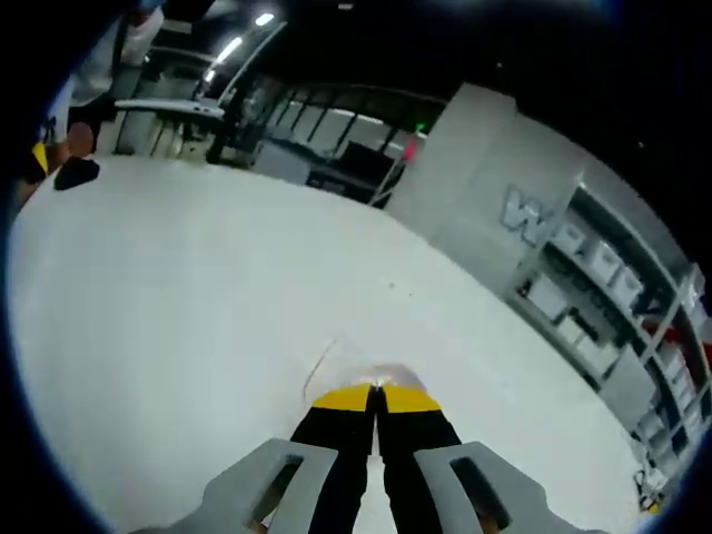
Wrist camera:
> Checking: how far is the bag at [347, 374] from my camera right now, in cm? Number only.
18
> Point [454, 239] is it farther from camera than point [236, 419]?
Yes.
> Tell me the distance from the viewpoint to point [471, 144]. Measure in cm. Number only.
216
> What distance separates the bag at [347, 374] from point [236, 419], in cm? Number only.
10
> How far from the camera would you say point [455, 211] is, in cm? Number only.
241
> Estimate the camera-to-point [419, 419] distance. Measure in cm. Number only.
7
